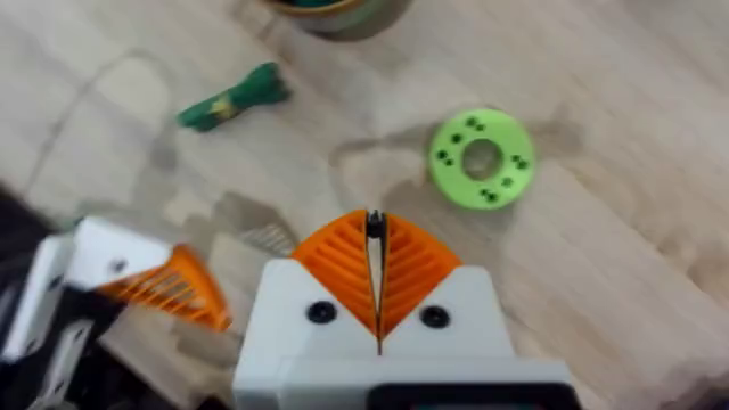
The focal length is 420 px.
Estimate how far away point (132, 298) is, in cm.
24.6
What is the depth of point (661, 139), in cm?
36.4
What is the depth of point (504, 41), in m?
0.364
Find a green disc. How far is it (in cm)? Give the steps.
Pixel: (480, 124)
Opposite edges: (428, 159), (534, 159)
Size in pixels = 534 − 428 = 106 px
True size ≈ 9.0 cm
Depth = focal length × true size ÷ size in pixels = 420 × 9.0 ÷ 106 = 35.7 cm
